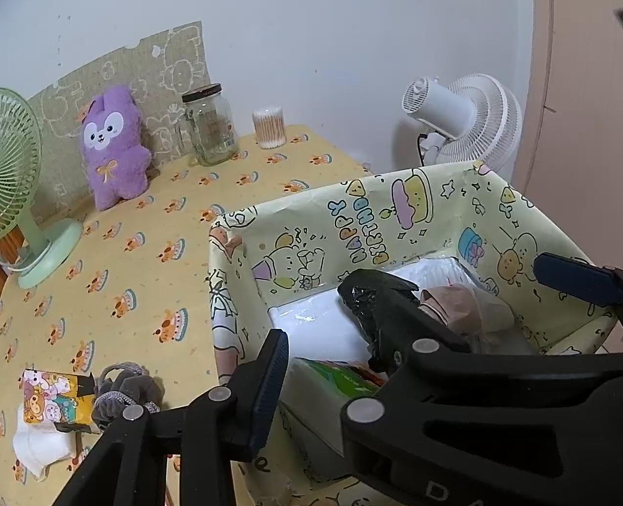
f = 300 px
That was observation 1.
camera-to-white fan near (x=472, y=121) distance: 21.9 inches
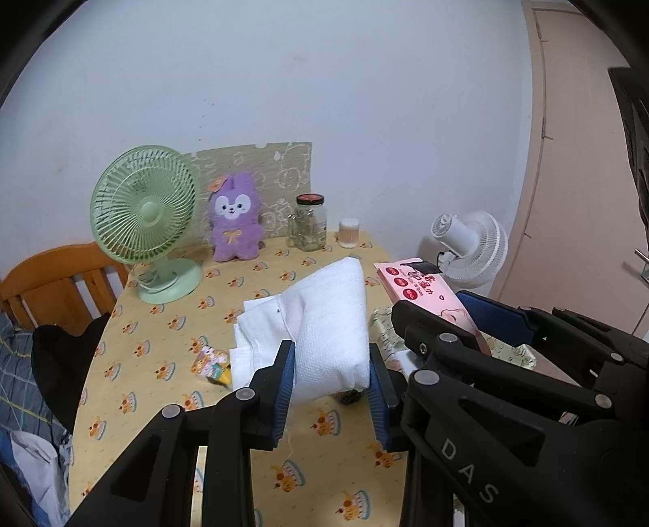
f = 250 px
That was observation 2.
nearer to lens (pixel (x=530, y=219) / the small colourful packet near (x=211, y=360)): the small colourful packet near (x=211, y=360)
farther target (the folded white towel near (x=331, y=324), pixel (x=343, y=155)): pixel (x=343, y=155)
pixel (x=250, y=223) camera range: 23.1 inches
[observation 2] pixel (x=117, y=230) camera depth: 11.8 inches
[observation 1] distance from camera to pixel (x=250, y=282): 7.5 inches
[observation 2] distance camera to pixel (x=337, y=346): 4.0 inches
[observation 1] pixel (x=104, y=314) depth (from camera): 10.6 inches
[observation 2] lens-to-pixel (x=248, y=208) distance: 22.6 inches
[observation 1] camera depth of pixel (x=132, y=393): 6.4 inches
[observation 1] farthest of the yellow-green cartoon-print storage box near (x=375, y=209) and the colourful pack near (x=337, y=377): the yellow-green cartoon-print storage box
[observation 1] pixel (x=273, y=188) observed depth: 15.9 inches
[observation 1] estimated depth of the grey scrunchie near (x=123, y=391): 6.3 inches
